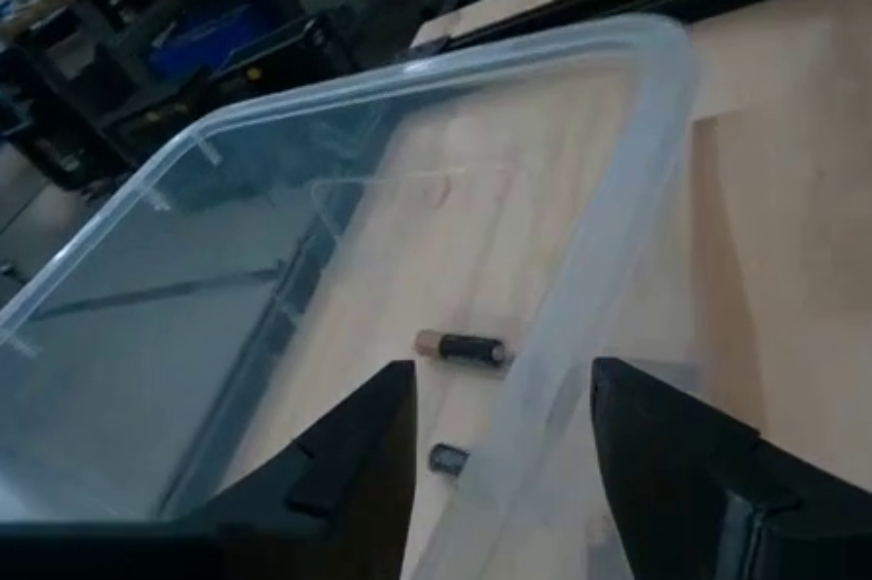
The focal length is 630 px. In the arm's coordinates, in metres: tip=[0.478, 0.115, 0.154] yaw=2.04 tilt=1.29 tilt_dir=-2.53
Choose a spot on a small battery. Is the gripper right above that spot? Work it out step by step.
Small battery: at (444, 345)
Going straight down, the gripper lands at: (524, 433)
Error right in the picture ~ -0.074 m
Error up in the picture ~ 0.168 m
Picture right, in the arm's axes = (cos(yaw), sin(yaw)) = (cos(2.04), sin(2.04)) = (-0.452, 0.892)
Picture up, in the arm's axes = (-sin(yaw), cos(yaw)) = (-0.892, -0.452)
Move = error right * picture right + error up * picture up = -0.074 * (-0.452, 0.892) + 0.168 * (-0.892, -0.452) = (-0.116, -0.142) m
New position = tip + move = (0.478, 0.115) + (-0.116, -0.142) = (0.362, -0.027) m
Distance to move = sqrt((-0.116)**2 + (-0.142)**2) = 0.183 m
Lined up (within 0.02 m)? 0.183 >= 0.02, so no
